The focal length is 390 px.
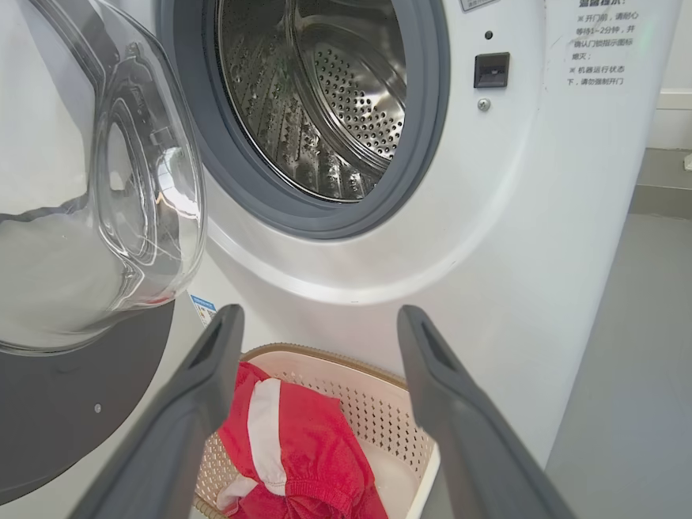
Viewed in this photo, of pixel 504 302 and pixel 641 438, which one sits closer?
pixel 504 302

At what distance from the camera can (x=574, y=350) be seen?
322 mm

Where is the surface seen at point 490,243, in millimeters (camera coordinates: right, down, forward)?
(111, -13, 310)

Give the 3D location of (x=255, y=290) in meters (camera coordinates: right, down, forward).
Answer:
(-0.124, 0.043, 0.523)

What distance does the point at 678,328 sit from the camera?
622mm

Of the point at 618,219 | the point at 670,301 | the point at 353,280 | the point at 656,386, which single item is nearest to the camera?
the point at 618,219

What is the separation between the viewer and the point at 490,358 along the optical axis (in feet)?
1.225

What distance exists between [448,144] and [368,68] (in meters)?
0.386

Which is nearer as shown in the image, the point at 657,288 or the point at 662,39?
the point at 662,39

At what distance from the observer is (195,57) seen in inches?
16.17

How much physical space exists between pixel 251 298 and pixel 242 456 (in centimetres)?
21.4

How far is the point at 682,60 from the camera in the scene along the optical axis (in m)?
0.783

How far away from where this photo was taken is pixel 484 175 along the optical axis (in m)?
0.299

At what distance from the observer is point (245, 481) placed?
0.405 m

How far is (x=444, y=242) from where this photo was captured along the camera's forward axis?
1.135 ft

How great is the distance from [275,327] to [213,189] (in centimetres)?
21.1

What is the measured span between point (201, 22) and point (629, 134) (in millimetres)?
401

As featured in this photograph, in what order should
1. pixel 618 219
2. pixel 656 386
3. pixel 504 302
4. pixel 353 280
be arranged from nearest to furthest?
pixel 618 219
pixel 504 302
pixel 353 280
pixel 656 386

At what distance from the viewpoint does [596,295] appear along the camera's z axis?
0.948ft

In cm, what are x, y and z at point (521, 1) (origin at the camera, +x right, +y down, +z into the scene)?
(10.2, -15.0, 22.8)

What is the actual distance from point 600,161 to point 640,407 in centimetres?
43.9

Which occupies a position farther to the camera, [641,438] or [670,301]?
[670,301]

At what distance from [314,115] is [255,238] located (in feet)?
0.951
